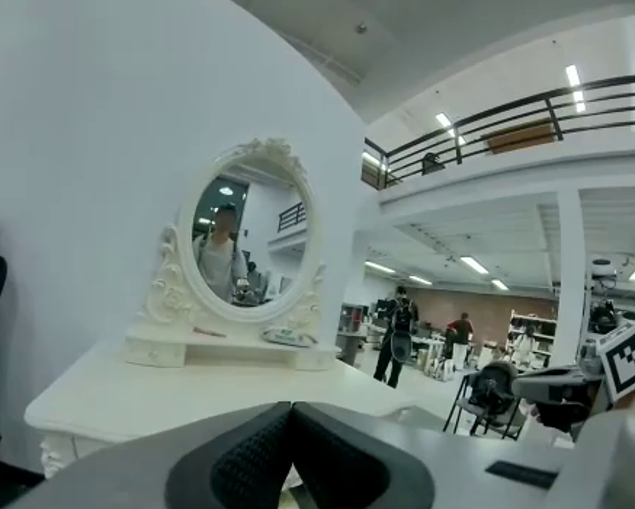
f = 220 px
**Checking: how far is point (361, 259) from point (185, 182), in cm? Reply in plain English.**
From point (361, 259) to point (185, 182) it is 427.2cm.

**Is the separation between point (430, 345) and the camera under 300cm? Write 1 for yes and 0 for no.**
0

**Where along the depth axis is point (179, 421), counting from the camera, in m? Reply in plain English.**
Point (179, 421) is at a depth of 0.278m.

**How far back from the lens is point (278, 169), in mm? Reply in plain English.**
Point (278, 169) lies at roughly 842mm from the camera.

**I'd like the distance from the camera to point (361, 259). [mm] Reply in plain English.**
The distance between the lens and point (361, 259) is 4685mm.

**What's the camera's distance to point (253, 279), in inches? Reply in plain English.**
Point (253, 279) appears at a camera distance of 30.1in.

